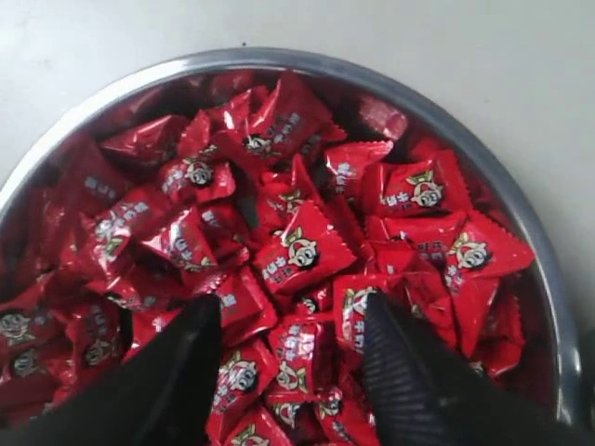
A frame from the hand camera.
Operator: Give the two-axis move, ignoring depth, that centers the gripper on the steel bowl @ (546, 376). (in centimeters) A rough figure will do. Just the number. Positive means right and up.
Robot: [9, -4]
Operator: Tell me the distance between the camera and the steel bowl @ (546, 376). (in centimeters) A rough figure will do. Just the number.
Robot: 16
